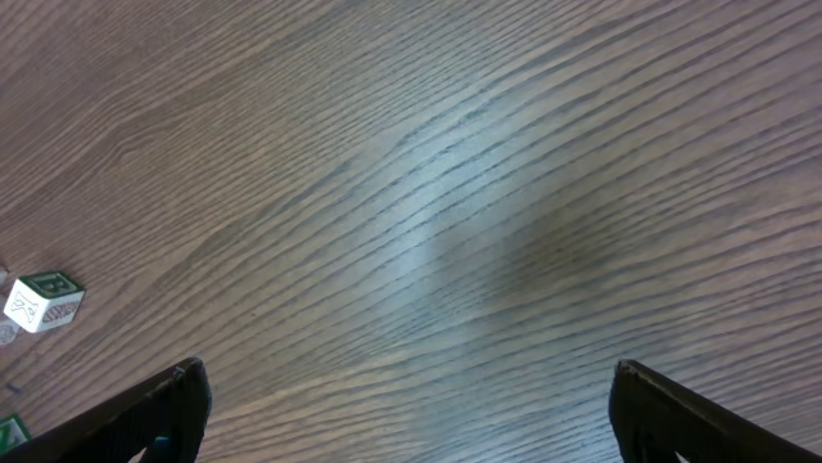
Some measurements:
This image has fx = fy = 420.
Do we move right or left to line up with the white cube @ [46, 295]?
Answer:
Left
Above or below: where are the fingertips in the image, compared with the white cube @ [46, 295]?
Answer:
Below
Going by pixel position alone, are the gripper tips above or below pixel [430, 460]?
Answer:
Above
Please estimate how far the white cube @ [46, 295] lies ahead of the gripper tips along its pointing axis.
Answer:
17.4 centimeters
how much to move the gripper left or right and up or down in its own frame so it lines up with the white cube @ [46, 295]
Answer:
Left 25.8 centimeters and down 9.3 centimeters
